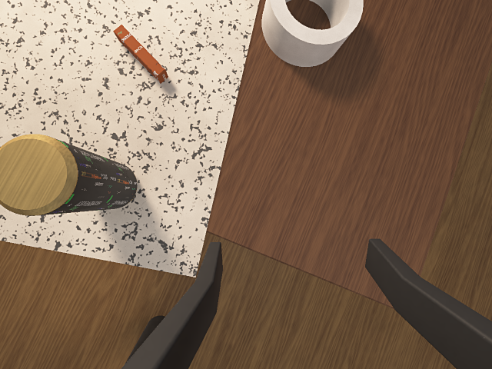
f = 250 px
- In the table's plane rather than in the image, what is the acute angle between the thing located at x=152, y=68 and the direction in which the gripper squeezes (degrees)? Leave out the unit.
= 47
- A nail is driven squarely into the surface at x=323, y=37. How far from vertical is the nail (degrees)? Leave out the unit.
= 0
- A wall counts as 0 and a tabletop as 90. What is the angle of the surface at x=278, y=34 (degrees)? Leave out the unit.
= 0
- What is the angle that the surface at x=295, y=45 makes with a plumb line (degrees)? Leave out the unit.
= 0
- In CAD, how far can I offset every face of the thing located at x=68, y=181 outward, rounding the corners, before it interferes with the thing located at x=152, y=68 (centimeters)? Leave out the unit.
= 11
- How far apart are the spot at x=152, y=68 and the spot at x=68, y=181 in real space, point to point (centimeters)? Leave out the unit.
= 18
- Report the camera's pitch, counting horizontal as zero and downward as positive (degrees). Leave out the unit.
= 83
